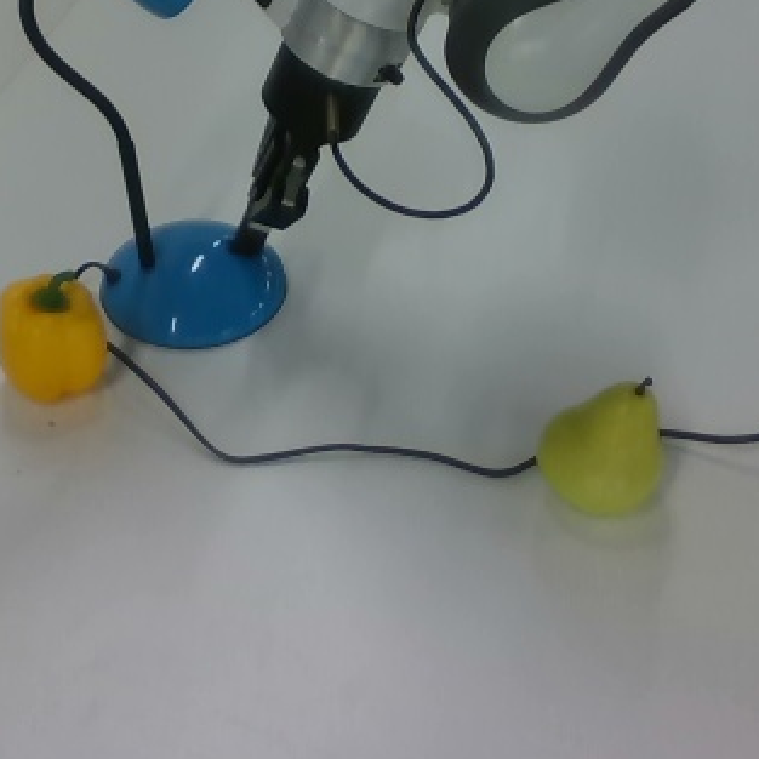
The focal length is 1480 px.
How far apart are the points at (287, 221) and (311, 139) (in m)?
0.063
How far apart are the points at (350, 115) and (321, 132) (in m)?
0.023
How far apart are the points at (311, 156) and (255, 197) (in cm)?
6.8
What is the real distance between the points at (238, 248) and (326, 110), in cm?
15.3
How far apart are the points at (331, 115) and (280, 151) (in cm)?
5.5
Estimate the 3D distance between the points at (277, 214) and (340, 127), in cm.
7.5
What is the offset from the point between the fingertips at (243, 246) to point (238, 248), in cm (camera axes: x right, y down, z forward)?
-0.3, 0.1, -1.5
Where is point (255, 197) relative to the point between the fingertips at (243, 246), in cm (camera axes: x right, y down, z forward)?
0.9, -3.7, -4.7
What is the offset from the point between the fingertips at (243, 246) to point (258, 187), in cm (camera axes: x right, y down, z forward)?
1.1, -4.3, -5.3
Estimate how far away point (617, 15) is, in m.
0.837
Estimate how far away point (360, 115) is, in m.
0.995
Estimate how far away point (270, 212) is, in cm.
100.9
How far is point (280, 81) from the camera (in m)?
0.991
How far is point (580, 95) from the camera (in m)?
0.860
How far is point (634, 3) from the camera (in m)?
0.835
